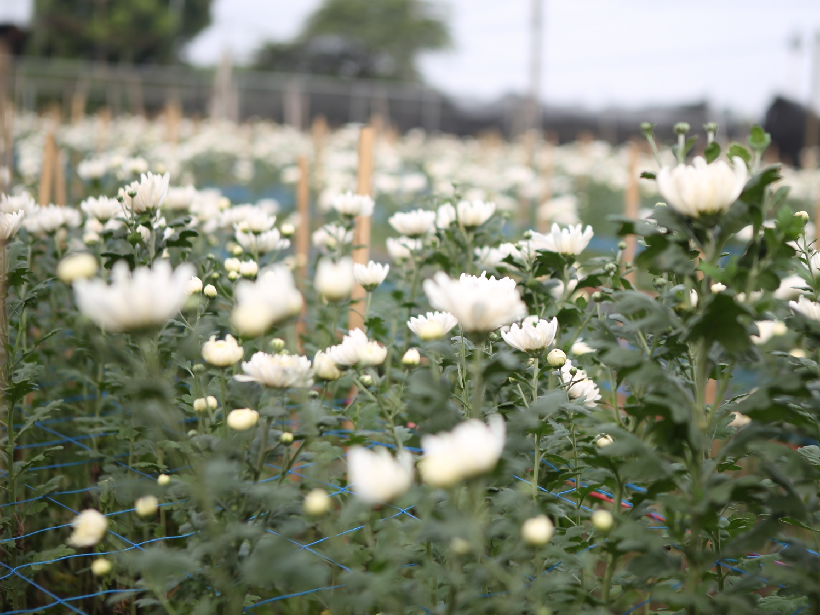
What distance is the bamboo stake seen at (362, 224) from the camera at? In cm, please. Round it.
It's 263 cm away.
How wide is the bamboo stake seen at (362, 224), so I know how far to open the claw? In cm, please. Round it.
Around 3 cm across.
